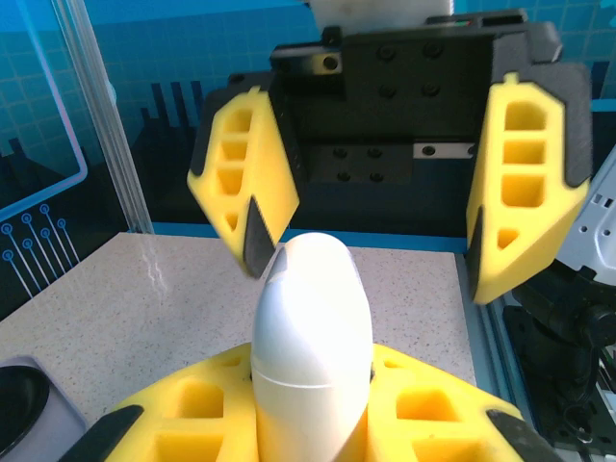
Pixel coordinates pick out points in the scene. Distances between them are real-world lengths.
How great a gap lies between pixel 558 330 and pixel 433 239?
379 millimetres

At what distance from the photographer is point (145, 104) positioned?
2.445ft

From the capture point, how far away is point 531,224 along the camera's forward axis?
9.7 cm

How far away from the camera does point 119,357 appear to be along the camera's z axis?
1.648ft

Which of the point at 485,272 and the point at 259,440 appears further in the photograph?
the point at 485,272

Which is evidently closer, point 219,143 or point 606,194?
point 219,143

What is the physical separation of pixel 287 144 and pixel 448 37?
0.227ft

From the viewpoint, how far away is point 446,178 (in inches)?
26.56

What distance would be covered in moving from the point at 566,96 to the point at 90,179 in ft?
2.733

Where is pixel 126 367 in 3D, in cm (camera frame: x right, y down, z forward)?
(-23.7, 17.9, 48.6)

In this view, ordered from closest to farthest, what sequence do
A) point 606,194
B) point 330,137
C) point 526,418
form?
point 330,137 → point 606,194 → point 526,418

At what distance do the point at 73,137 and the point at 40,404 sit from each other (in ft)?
1.637

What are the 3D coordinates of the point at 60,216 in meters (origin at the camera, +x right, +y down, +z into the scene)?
(-0.461, -0.027, 0.691)

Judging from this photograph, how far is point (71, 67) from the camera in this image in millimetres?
699

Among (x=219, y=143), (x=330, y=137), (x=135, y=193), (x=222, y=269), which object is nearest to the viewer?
(x=219, y=143)

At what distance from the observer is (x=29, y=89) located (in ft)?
2.054

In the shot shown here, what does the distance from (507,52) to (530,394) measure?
1.339ft

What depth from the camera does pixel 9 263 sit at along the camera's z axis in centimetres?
60.7

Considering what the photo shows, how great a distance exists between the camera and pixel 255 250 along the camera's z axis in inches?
4.80

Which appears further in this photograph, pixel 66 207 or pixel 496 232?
pixel 66 207

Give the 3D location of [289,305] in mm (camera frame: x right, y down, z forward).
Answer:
(-3, 12, 61)

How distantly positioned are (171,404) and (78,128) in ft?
2.673

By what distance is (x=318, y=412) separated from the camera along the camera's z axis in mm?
58
